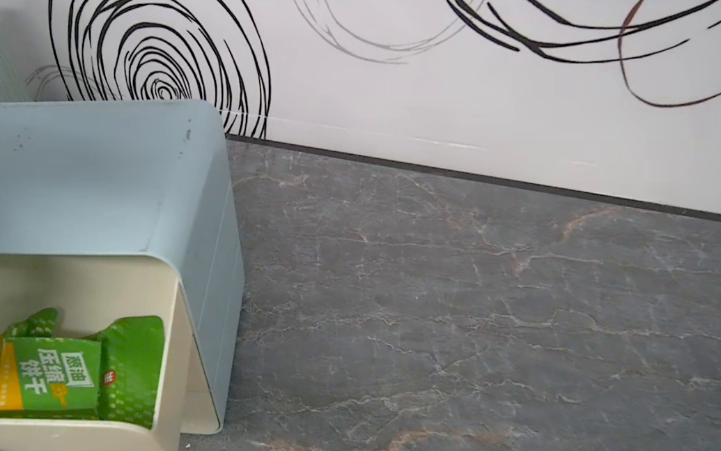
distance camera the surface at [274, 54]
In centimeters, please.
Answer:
56.0
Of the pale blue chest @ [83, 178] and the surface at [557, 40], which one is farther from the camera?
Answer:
surface at [557, 40]
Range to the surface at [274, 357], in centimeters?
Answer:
35.0
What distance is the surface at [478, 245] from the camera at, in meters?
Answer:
0.459
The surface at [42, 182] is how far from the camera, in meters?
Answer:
0.221
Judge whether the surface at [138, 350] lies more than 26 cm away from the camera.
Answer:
Nope
